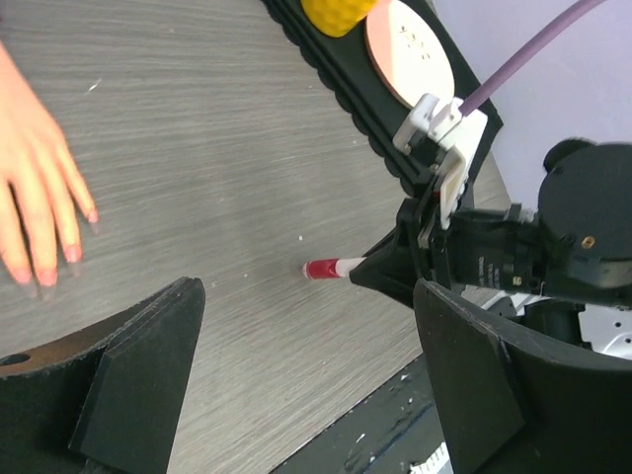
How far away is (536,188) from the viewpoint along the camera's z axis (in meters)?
0.762

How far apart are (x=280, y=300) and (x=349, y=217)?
144mm

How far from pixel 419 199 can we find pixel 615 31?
624 millimetres

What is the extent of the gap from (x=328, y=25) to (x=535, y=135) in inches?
18.69

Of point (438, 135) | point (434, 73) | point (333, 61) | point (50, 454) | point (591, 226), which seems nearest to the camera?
point (50, 454)

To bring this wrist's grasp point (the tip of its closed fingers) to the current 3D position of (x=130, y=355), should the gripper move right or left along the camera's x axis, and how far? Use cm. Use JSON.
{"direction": "left", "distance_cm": 3.9}

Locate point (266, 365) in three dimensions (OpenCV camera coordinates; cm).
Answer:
(-4.8, 12.0, 36.6)

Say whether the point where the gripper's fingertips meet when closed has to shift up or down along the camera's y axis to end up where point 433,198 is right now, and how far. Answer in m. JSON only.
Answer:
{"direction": "up", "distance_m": 0.045}

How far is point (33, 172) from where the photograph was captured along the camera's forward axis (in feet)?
0.880

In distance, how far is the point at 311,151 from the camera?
46.8 centimetres

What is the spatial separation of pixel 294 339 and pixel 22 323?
0.739 feet

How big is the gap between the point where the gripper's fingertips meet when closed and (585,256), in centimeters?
12.0

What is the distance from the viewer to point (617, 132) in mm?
648

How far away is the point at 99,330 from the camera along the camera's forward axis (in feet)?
0.298

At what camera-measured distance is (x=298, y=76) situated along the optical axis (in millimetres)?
486

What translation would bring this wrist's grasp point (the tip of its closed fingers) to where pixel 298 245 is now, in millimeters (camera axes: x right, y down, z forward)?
(-16, -11, 274)

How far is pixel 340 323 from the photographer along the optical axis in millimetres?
430

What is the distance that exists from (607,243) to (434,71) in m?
0.588

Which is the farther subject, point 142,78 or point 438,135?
point 142,78

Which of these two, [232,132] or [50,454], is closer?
[50,454]

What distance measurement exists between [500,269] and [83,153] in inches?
13.02

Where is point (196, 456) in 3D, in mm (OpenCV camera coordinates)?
(-98, 176, 311)

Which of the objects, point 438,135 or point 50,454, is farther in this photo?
point 438,135

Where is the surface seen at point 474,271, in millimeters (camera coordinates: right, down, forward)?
(107, 22, 262)

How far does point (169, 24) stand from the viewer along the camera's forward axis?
394mm

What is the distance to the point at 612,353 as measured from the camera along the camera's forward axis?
0.426 m

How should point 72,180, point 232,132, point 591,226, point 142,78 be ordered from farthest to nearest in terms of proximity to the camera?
point 232,132, point 142,78, point 72,180, point 591,226
